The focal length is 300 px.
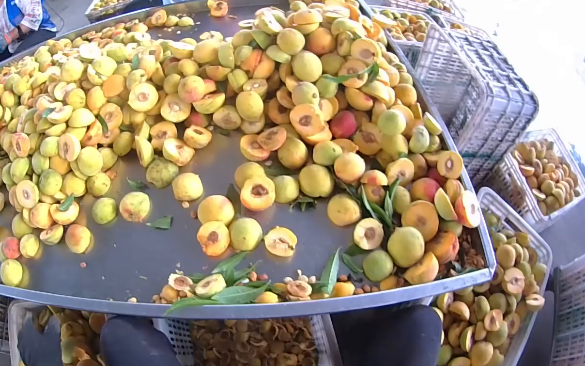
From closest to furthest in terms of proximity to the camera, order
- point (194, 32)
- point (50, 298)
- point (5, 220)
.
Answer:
point (50, 298)
point (5, 220)
point (194, 32)

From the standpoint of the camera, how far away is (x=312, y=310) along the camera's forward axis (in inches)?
16.01

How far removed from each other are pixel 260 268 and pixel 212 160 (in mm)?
274

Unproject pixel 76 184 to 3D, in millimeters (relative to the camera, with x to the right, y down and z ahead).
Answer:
(-463, 1, 521)

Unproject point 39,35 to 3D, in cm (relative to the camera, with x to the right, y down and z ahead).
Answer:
(-147.7, -94.0, 115.0)

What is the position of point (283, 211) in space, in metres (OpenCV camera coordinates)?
(-0.016, 0.054, 0.562)

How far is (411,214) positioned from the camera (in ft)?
1.691

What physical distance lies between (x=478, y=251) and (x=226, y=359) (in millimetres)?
639

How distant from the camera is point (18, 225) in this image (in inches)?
17.94

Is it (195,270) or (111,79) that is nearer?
(195,270)

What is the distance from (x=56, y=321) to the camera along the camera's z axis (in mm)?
333

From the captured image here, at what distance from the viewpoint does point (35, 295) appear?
35.5 centimetres

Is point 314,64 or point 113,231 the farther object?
point 314,64

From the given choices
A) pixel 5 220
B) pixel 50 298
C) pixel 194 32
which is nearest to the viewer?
pixel 50 298

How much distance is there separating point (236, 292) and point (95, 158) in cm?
41.2

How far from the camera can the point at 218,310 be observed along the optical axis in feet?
1.326

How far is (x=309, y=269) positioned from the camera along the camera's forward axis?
1.602ft

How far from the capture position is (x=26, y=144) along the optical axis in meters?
0.477

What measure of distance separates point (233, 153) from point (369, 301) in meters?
0.422

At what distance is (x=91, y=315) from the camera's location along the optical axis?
52.2 cm

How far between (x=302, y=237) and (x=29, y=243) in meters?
0.578

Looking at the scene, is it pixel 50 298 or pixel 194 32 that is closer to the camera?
pixel 50 298

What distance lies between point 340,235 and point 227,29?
2.772 ft
